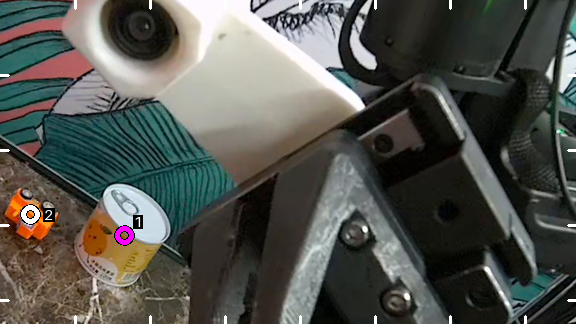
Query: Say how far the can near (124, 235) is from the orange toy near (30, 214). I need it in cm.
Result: 9
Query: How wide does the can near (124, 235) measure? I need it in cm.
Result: 7
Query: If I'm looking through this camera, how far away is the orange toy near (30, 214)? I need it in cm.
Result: 50
